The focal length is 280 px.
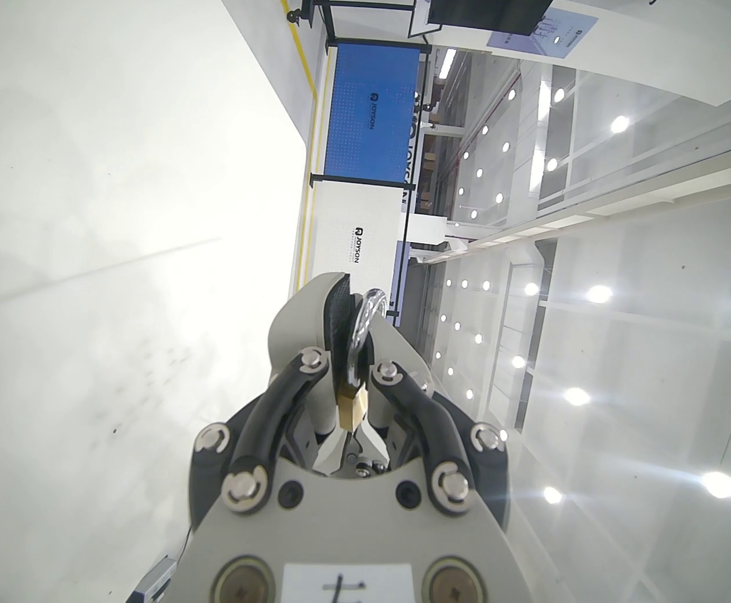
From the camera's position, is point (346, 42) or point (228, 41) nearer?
point (228, 41)

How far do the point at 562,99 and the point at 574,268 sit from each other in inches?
90.73

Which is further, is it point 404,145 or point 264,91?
point 404,145

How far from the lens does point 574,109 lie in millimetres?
3468

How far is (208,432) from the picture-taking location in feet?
0.234

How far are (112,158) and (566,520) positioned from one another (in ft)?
17.378

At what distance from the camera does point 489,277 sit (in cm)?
538.1

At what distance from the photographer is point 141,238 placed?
205 millimetres

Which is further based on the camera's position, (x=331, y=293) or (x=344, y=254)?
(x=344, y=254)

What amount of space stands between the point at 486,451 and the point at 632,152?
168.17 inches

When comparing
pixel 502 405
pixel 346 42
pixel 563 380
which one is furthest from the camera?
pixel 502 405

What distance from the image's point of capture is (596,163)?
323.1 centimetres

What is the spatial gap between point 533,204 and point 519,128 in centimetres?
130.7

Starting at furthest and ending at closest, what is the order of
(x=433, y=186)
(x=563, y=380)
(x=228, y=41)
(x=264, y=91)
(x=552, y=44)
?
(x=433, y=186) > (x=563, y=380) > (x=552, y=44) > (x=264, y=91) > (x=228, y=41)

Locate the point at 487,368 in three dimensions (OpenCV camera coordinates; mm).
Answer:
(2289, 1264, 5241)

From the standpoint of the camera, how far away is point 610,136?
305.2 centimetres

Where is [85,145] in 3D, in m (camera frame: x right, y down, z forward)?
(-0.168, -0.094, 0.148)

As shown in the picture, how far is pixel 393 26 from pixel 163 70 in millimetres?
3373

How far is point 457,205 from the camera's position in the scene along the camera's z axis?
6.036 metres

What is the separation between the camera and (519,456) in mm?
4382

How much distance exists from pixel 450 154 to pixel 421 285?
9.524 ft

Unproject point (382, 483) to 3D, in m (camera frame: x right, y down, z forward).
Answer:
(0.004, 0.041, 0.062)

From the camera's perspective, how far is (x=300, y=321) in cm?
10.3
